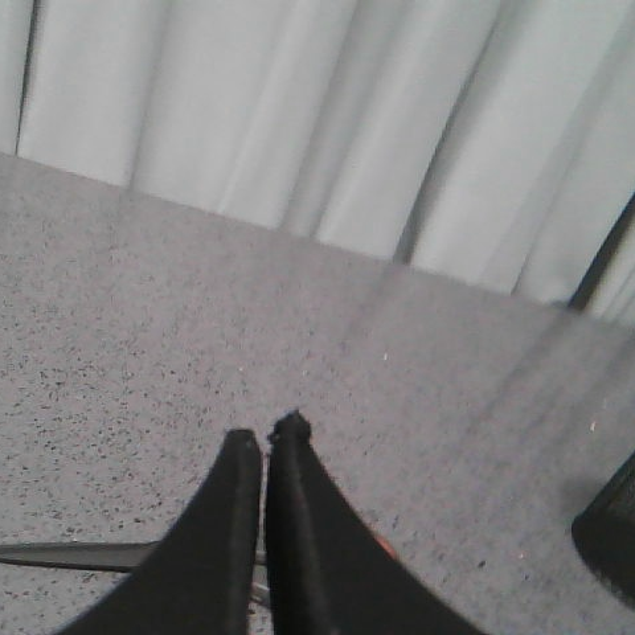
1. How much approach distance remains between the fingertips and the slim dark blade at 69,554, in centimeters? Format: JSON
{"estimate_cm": 13.7}
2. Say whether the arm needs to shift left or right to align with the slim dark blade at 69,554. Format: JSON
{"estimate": "left"}
